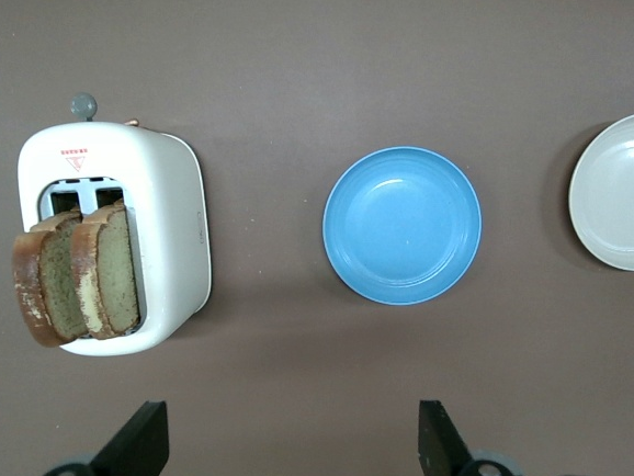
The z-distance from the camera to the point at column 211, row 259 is 55.8 centimetres.
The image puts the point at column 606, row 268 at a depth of 55.9 centimetres.
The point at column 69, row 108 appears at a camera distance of 53.3 centimetres.
